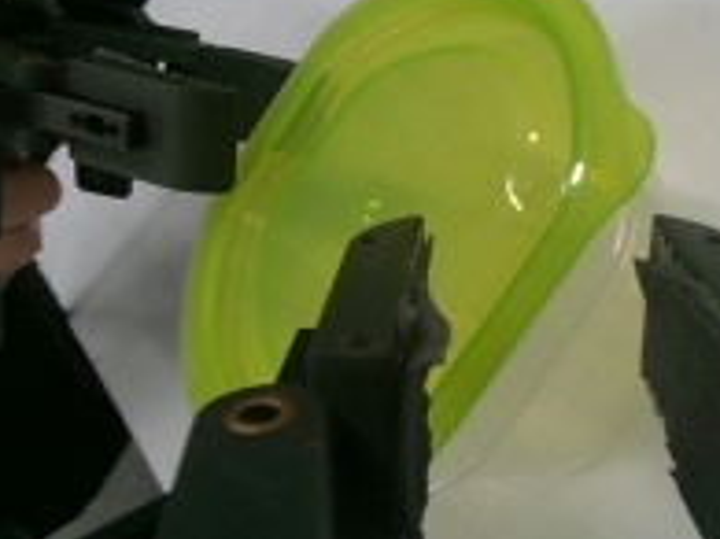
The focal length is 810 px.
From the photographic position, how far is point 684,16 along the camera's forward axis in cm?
18.6

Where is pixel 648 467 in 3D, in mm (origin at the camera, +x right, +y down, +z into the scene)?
(57, 39, 153)

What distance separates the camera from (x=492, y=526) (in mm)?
176

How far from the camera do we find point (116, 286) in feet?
1.22

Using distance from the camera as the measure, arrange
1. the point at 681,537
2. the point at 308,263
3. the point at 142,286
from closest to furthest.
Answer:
the point at 681,537
the point at 308,263
the point at 142,286

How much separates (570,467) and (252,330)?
72mm

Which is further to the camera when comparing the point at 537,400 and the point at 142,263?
the point at 142,263

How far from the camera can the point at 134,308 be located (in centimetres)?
35.0

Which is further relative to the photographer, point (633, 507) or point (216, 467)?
point (633, 507)

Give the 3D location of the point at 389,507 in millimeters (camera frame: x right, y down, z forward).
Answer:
(3, 22, 76)

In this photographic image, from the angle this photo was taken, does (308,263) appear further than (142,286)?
No

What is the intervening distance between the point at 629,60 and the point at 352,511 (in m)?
0.16

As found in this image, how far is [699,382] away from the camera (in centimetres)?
8.3

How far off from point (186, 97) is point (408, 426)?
11.3cm

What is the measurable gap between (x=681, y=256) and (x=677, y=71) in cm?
10.9

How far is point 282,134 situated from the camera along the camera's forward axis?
180mm

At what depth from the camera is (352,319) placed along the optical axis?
80 mm

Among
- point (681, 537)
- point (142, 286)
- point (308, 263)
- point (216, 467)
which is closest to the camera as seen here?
point (216, 467)

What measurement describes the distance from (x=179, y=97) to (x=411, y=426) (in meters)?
0.11

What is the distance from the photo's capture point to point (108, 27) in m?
0.25

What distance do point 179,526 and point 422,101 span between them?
0.11 meters

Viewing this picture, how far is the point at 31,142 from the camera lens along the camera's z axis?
0.618ft

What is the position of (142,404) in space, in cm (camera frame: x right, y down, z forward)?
(-7.9, 5.0, 31.6)
